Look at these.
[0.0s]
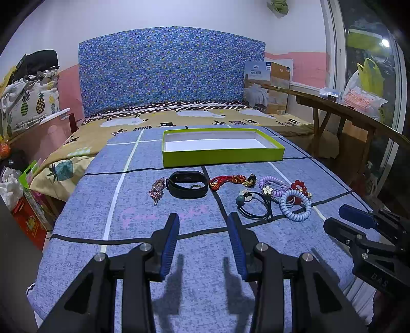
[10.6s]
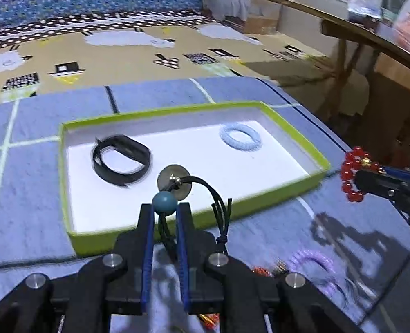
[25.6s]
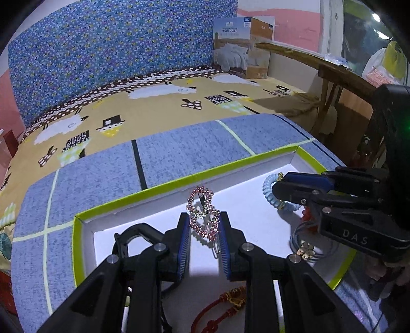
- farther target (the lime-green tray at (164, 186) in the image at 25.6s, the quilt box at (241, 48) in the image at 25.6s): the quilt box
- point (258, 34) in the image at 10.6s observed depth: 48.4 inches
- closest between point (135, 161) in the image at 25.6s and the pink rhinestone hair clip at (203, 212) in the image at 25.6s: the pink rhinestone hair clip at (203, 212) in the image at 25.6s
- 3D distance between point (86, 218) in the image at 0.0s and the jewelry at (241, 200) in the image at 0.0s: 9.0 inches
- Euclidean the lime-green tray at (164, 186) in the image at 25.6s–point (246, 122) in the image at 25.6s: 8.7 inches
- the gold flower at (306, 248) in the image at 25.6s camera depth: 4.3 inches
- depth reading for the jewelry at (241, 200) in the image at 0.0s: 8.7 inches
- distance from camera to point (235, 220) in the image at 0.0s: 4.2 inches
